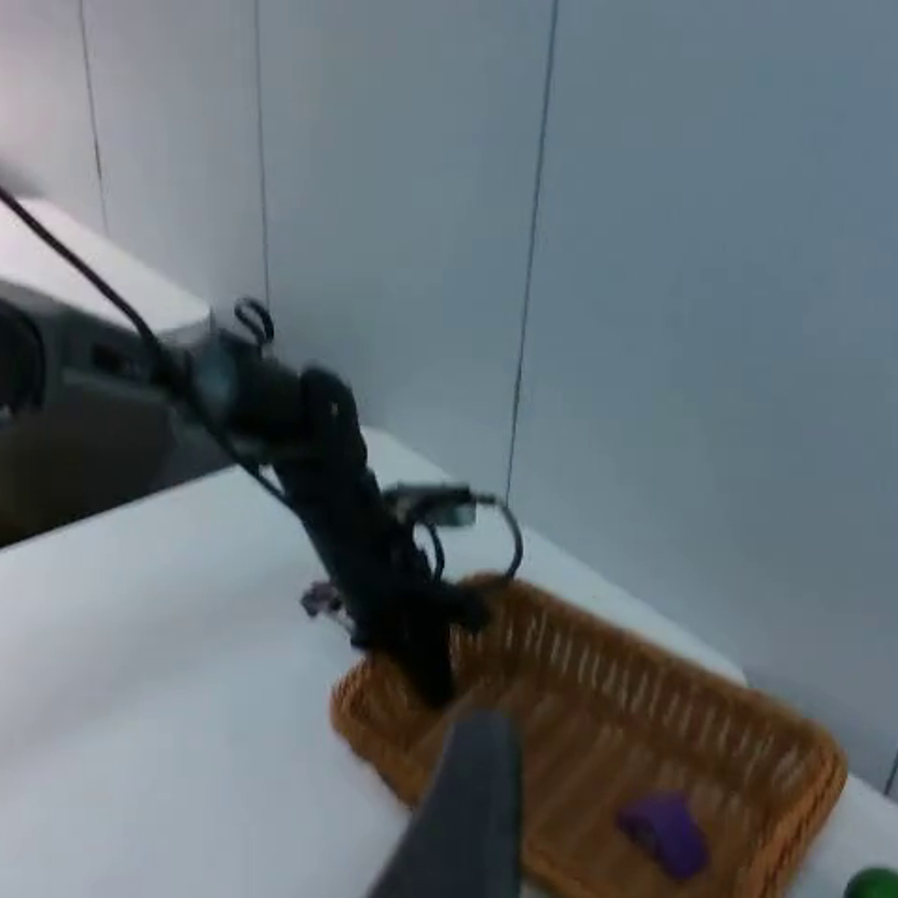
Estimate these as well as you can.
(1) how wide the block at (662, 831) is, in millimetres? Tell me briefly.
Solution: Around 36 mm, I'd say.
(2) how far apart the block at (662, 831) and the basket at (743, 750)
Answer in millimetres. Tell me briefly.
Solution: Close to 94 mm.
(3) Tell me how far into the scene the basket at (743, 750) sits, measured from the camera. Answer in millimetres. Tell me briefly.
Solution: I'd estimate 777 mm.
